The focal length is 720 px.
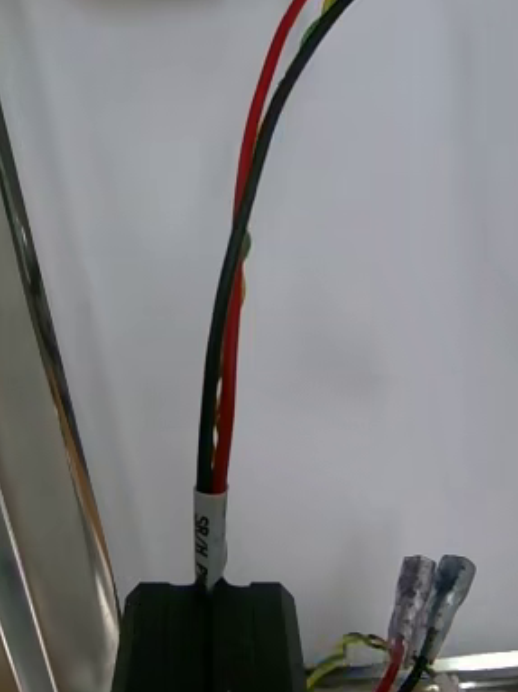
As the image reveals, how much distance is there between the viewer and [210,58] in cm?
15.5

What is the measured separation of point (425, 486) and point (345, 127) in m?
0.098

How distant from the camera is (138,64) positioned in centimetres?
15.6

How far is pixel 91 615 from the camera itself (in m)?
0.203

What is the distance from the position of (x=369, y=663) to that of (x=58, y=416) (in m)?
0.117

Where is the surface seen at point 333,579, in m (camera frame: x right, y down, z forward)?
(0.020, 0.065, 0.211)

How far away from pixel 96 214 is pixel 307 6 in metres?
0.069

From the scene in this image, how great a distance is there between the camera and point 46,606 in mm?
185

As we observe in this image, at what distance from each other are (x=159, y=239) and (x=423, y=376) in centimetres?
7.5

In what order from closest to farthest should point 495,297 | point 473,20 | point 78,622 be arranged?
point 473,20 → point 495,297 → point 78,622

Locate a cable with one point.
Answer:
(230, 367)

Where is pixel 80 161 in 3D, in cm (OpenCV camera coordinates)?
(-4.3, -4.4, 16.5)

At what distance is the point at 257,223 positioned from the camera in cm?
17.1

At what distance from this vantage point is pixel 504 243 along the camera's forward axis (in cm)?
17.2

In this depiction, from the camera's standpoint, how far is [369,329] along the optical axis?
181 mm

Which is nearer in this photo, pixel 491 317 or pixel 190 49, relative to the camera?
pixel 190 49

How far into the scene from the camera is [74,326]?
182mm

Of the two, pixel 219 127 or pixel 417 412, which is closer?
pixel 219 127
